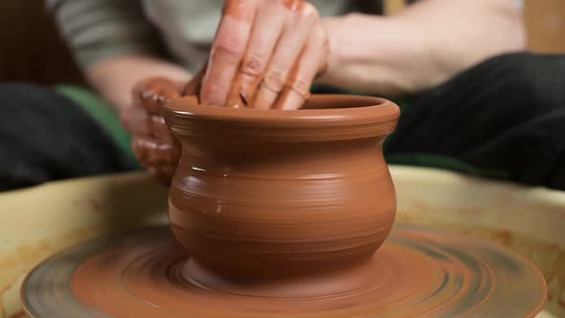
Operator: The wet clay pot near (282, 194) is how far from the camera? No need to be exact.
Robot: 0.67 metres
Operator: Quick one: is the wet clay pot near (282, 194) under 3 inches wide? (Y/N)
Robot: N
